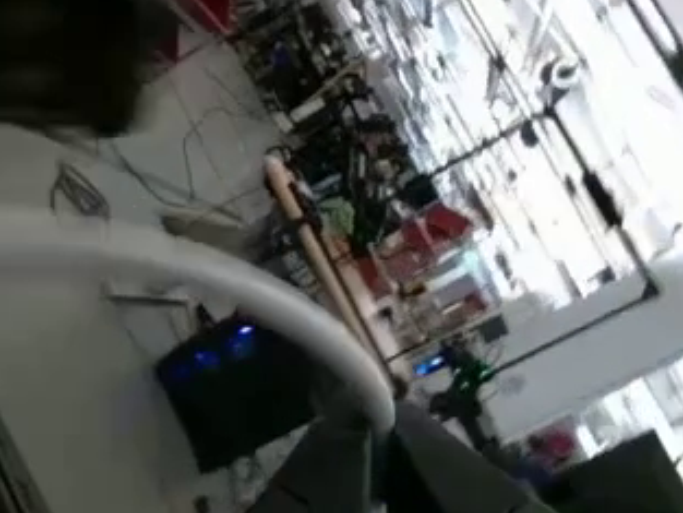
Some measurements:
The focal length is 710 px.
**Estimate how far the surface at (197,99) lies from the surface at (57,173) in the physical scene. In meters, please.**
Best guess: 2.067 meters.

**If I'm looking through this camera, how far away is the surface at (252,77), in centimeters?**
I'd say 493.2 centimeters.

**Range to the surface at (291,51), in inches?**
Its depth is about 189.7 inches.

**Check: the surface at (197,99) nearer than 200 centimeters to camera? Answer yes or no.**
no

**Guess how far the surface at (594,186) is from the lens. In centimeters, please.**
Depth: 300.2 centimeters.

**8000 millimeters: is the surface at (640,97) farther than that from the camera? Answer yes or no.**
no

